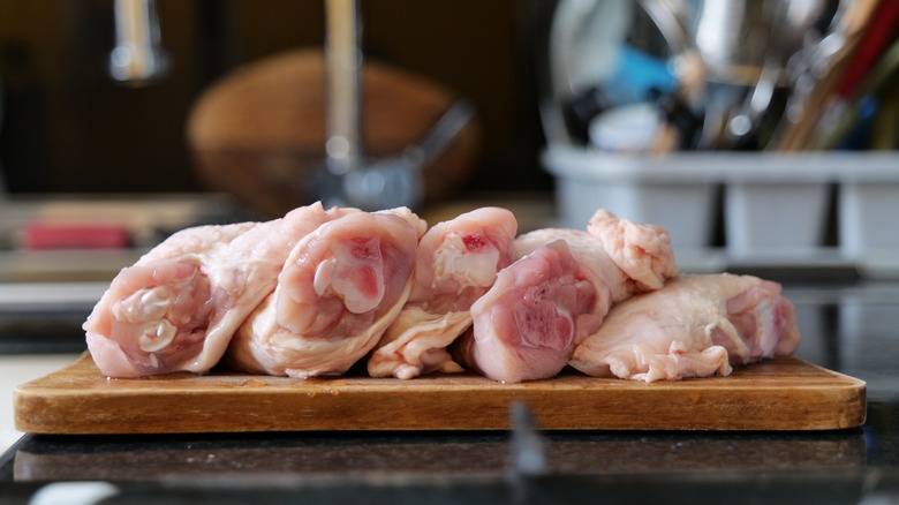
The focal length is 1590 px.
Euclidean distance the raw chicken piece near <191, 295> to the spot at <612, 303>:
168 millimeters
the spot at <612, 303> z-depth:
643 millimeters
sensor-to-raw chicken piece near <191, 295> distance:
609 millimeters
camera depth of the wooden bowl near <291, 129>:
1365 millimeters
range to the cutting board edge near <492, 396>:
590 millimeters
